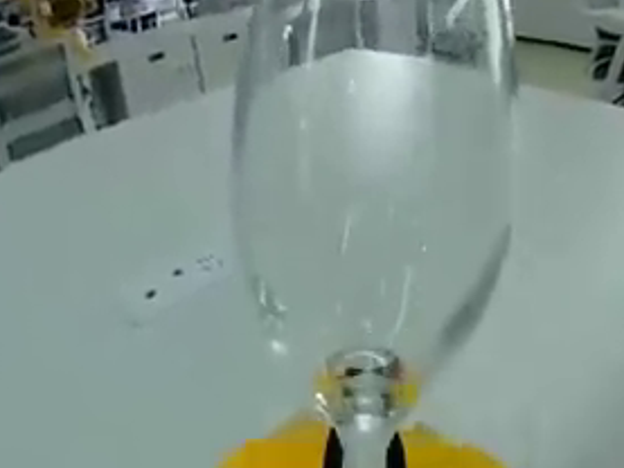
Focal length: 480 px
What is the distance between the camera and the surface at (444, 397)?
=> 26.7 centimetres
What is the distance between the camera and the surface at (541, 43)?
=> 444.0 centimetres
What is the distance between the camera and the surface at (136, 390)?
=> 30.3 centimetres
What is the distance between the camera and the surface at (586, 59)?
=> 379.4 centimetres
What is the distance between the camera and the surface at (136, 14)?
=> 553.1 centimetres
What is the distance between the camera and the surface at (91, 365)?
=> 32.7 centimetres
